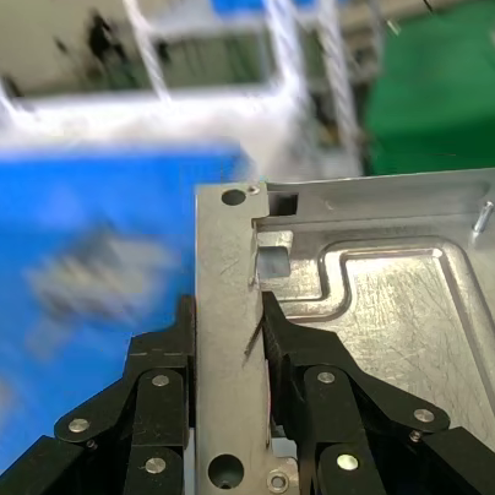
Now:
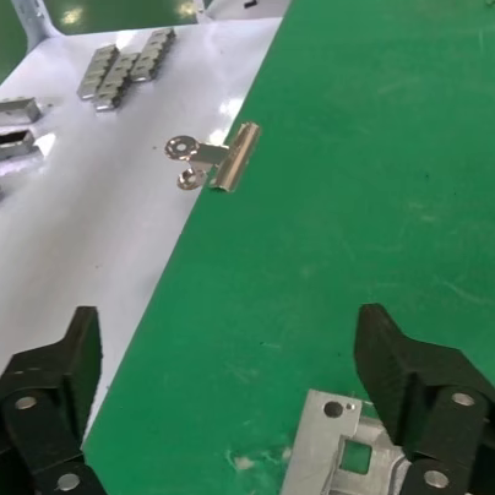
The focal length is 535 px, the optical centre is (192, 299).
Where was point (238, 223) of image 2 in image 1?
out of view
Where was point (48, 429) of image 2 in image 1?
on the gripper
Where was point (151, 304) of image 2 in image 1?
out of view
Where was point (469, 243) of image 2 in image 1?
out of view
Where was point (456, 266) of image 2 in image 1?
out of view
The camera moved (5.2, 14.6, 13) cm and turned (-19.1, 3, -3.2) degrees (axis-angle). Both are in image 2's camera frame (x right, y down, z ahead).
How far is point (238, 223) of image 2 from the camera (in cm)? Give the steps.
Same point in image 1: out of view, so can't triangulate
Depth ≈ 34.8 cm
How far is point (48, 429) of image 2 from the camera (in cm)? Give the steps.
Same point in image 1: it moves with the camera, so can't triangulate
Depth ≈ 10.5 cm
